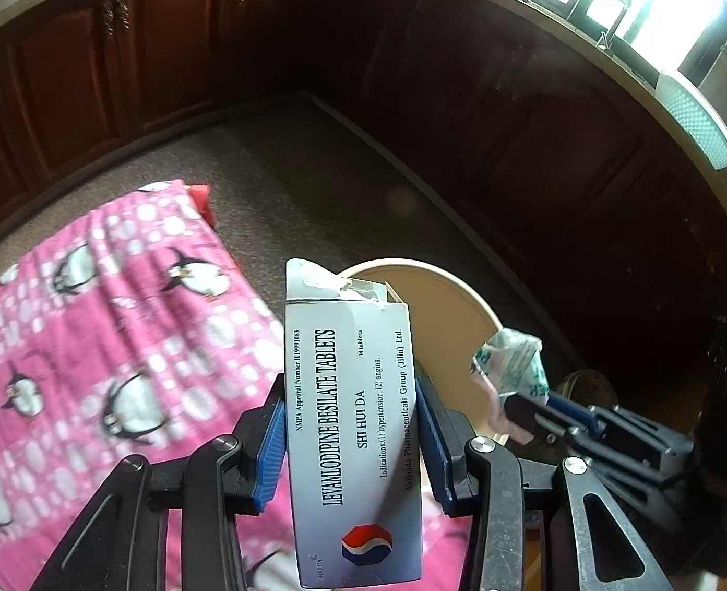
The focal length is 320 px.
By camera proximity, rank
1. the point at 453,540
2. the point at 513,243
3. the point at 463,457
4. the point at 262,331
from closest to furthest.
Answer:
the point at 463,457
the point at 453,540
the point at 262,331
the point at 513,243

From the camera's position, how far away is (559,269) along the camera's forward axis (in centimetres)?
87.1

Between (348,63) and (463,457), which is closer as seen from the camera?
(463,457)

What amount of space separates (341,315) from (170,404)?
14.6 cm

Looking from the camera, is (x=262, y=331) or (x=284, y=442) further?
(x=262, y=331)

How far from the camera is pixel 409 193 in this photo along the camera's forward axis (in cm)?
115.2

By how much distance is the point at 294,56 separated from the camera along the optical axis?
1.060 meters

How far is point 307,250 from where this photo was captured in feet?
3.031

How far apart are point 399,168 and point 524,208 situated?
51.8cm

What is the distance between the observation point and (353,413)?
100mm

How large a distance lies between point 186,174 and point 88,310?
0.979 meters

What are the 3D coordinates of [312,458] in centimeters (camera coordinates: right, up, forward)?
(-1.6, -5.2, 9.3)

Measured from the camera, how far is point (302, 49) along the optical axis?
3.456ft

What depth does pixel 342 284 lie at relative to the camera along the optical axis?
4.47 inches

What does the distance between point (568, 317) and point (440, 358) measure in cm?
71.1

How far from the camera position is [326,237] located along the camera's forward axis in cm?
96.3

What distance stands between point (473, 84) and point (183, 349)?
98.2 centimetres

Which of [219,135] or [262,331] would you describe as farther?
[219,135]

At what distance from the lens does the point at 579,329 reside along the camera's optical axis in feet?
2.960

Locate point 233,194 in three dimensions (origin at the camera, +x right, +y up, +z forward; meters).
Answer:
(-0.423, 0.332, 0.957)

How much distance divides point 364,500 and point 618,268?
97.0 centimetres

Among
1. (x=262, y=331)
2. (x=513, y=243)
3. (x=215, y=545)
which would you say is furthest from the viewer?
(x=513, y=243)

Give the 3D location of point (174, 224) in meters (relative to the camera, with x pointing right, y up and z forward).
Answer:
(-0.160, 0.062, 0.236)
